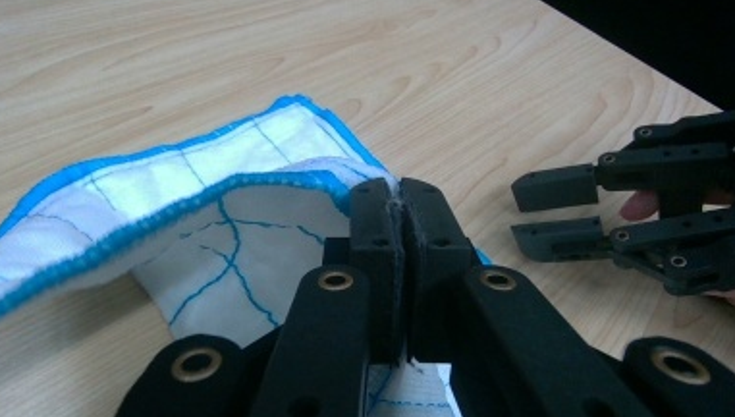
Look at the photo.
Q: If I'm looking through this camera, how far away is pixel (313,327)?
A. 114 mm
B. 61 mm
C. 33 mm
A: B.
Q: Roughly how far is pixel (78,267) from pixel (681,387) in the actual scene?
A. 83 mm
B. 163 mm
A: B.
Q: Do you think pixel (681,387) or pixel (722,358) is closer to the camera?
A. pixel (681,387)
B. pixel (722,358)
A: A.
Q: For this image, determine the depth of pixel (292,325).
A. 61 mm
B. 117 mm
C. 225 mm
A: A.
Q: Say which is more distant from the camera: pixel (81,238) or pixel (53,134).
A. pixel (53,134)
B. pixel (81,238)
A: A.
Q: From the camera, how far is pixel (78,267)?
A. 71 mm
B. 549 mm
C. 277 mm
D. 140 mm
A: D.
